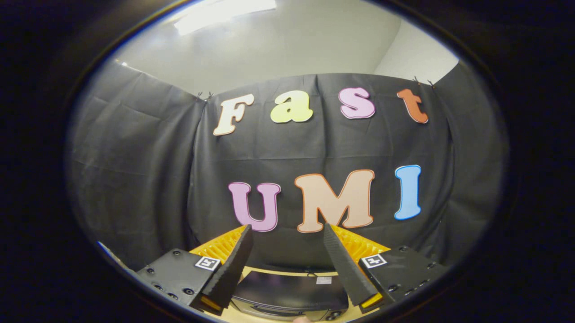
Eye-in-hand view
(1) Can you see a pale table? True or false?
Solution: True
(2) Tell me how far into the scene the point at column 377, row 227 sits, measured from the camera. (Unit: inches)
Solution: 23 in
